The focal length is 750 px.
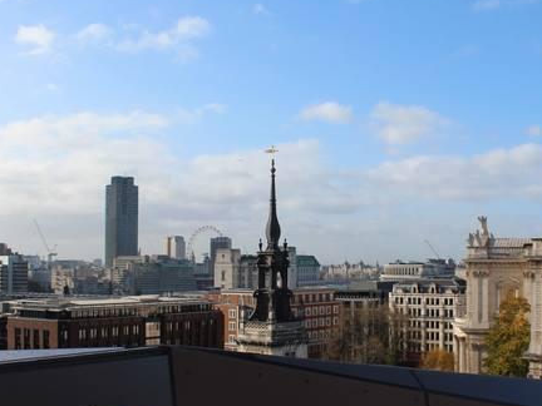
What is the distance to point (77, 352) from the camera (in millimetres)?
6129

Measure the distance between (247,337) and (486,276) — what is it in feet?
70.4

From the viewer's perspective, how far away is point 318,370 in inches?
264

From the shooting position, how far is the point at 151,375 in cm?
595

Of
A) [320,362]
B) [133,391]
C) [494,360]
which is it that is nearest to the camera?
[133,391]

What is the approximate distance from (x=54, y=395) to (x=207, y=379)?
1341mm

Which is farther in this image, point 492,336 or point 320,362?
point 492,336

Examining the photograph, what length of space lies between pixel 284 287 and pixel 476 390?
40744 millimetres

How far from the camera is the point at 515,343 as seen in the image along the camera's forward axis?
51.7 metres

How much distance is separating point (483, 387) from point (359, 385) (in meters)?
1.72

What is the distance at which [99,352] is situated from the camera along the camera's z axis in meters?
5.87

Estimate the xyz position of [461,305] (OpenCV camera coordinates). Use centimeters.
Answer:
(1945, 1048, 7554)

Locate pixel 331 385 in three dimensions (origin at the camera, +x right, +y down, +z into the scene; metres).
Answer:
(0.55, 1.66, 6.70)

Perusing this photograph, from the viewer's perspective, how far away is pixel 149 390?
5.88 m

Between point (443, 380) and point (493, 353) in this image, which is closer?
point (443, 380)

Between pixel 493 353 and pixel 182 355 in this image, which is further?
pixel 493 353

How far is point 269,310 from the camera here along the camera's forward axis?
47.6 meters

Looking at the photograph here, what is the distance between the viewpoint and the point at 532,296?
48100mm

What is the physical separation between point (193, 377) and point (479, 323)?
5507 centimetres

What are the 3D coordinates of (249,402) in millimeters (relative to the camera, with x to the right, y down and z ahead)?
(-185, 1694, 6270)

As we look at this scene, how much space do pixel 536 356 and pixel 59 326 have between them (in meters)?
48.3

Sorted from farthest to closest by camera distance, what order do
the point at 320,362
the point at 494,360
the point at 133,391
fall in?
the point at 494,360 → the point at 320,362 → the point at 133,391

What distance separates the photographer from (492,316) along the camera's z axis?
57326 millimetres
